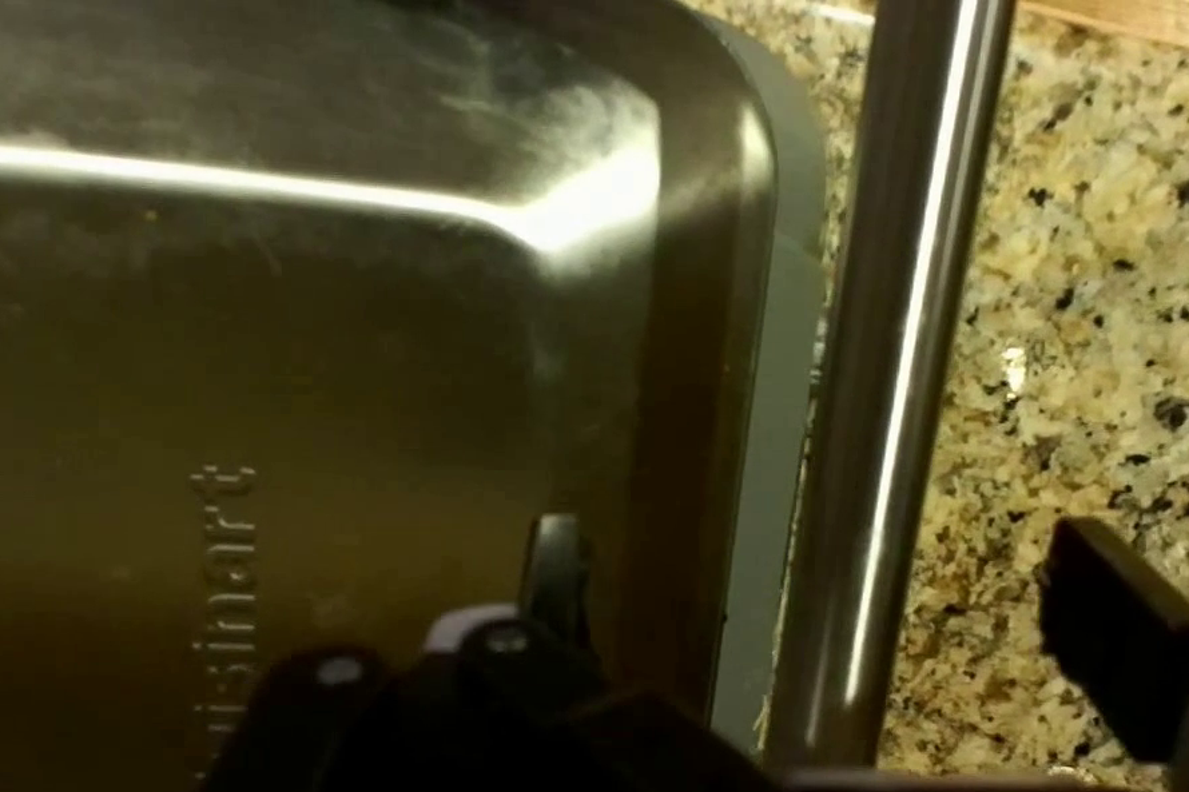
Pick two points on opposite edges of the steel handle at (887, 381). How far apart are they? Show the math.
Real size ≈ 1.8 cm
Opposite edges: (826, 372), (942, 390)
Apparent size = √((942 - 826)² + (390 - 372)²) = 117 px
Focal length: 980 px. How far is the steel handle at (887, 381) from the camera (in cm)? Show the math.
Distance = focal length · real size / apparent size = 980 · 1.8 / 117 = 15.1 cm
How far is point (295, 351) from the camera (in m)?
0.191
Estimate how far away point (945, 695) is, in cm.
39.8
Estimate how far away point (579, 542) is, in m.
0.150
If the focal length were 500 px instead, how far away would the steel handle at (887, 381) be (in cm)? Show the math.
Distance = focal length · real size / apparent size = 500 · 1.8 / 117 = 7.7 cm
